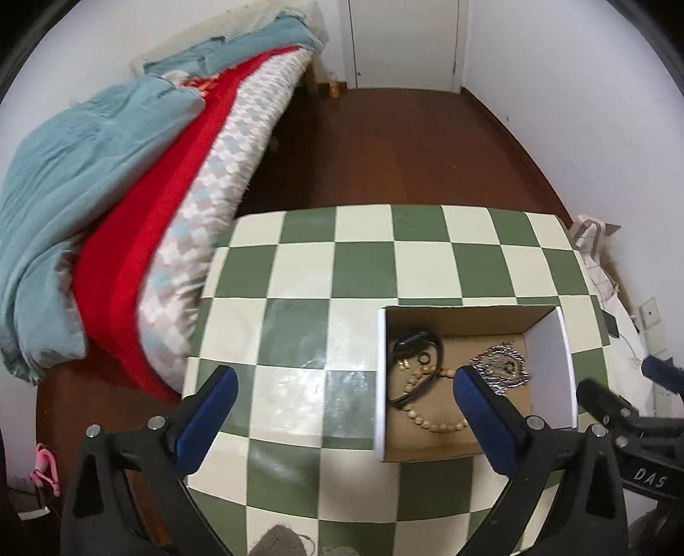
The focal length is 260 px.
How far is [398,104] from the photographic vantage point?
1451 mm

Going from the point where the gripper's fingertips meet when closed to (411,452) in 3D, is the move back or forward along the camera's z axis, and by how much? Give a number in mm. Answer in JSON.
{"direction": "forward", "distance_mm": 57}

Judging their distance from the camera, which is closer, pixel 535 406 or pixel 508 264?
pixel 535 406

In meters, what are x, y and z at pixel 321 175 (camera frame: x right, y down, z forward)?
(-0.102, -0.509, 1.085)

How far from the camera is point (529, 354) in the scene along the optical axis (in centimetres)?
23.2

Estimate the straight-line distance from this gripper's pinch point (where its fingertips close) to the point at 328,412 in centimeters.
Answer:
13.6

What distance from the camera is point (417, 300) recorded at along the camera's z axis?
28.5 centimetres

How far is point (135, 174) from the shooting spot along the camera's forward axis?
0.38 meters

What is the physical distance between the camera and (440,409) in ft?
0.74

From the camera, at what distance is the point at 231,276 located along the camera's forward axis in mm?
320

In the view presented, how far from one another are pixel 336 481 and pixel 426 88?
2396mm

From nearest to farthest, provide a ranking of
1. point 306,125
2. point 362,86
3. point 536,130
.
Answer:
point 536,130 → point 306,125 → point 362,86

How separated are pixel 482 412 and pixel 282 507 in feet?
0.76

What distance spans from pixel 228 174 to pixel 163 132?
245 millimetres

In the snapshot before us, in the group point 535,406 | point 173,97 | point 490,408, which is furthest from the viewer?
point 173,97

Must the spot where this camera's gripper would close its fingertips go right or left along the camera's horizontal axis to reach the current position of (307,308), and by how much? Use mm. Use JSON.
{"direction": "left", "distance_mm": 41}

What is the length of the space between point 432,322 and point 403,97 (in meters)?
1.97

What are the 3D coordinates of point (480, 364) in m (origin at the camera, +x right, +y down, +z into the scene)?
(0.142, 0.077, 0.240)

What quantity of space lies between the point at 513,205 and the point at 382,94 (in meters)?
1.34

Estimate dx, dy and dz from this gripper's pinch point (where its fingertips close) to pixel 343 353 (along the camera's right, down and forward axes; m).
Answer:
(-0.001, 0.029, 0.133)

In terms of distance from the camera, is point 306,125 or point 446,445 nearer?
point 446,445

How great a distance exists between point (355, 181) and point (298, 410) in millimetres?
998

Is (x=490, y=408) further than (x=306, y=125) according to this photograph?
No

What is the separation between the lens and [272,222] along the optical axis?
14.15 inches

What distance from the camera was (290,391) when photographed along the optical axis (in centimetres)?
24.8

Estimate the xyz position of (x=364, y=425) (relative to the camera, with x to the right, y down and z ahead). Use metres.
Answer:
(0.019, 0.130, 0.227)

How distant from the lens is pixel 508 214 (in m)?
0.34
